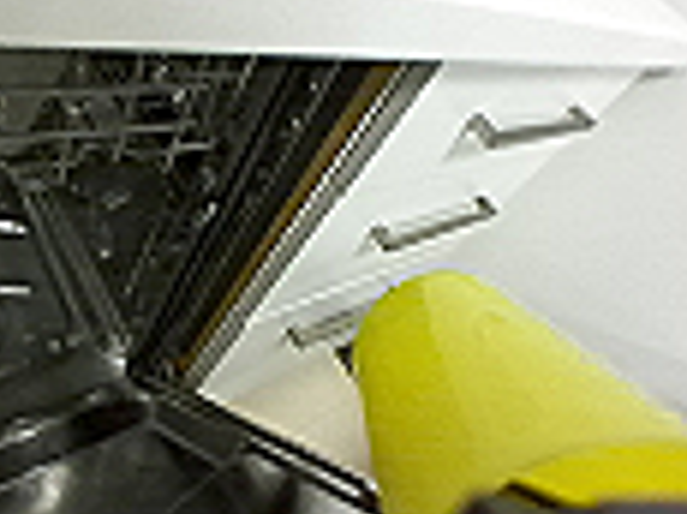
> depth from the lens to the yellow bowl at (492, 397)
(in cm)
It's roughly 12.8 cm from the lens.
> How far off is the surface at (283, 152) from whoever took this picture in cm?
Roughly 50.9 cm.
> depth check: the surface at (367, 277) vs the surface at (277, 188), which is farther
That would be the surface at (367, 277).
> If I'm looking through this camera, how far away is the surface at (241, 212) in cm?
About 57.3 cm.
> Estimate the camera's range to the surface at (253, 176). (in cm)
The depth is 53.7 cm.
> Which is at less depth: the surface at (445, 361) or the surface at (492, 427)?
The surface at (492, 427) is closer to the camera.
